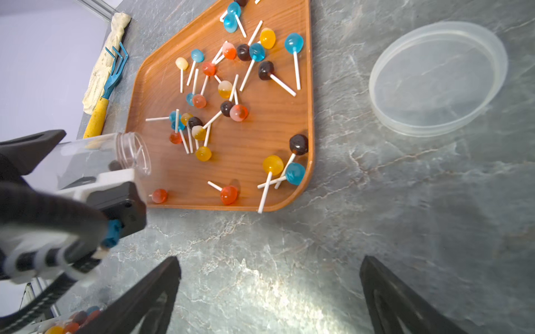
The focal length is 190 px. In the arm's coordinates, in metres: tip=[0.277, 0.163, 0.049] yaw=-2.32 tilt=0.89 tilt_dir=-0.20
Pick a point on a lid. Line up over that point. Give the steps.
Lid: pixel (439, 72)
Going straight down, the gripper lands at: (300, 256)
Offset right in the image ~ 0.087 m
Offset up in the image ~ 0.096 m
Image right, in the arm's axes = (cos(yaw), sin(yaw)) = (cos(-2.32), sin(-2.32)) = (-0.681, -0.732)
Image up, in the arm's axes = (-sin(yaw), cos(yaw)) = (0.732, -0.681)
Move = offset right * image right + offset up * image up = 0.087 * (-0.681, -0.732) + 0.096 * (0.732, -0.681) = (0.011, -0.129) m
New position = tip + move = (0.277, 0.163) + (0.011, -0.129) = (0.288, 0.034) m
Distance to move = sqrt(0.011**2 + (-0.129)**2) = 0.129 m
Lined up before moving (within 0.02 m)? 0.129 >= 0.02, so no
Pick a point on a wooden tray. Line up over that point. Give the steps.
Wooden tray: pixel (242, 143)
Going straight down, the gripper lands at: (300, 256)
Offset right in the image ~ -0.051 m
Offset up in the image ~ 0.084 m
Image right, in the arm's axes = (cos(yaw), sin(yaw)) = (cos(-2.32), sin(-2.32)) = (-0.681, -0.732)
Image up, in the arm's axes = (-sin(yaw), cos(yaw)) = (0.732, -0.681)
Move = offset right * image right + offset up * image up = -0.051 * (-0.681, -0.732) + 0.084 * (0.732, -0.681) = (0.096, -0.020) m
New position = tip + move = (0.277, 0.163) + (0.096, -0.020) = (0.373, 0.143) m
Distance to move = sqrt(0.096**2 + (-0.020)**2) = 0.098 m
Lined up before moving (within 0.02 m)? 0.098 >= 0.02, so no
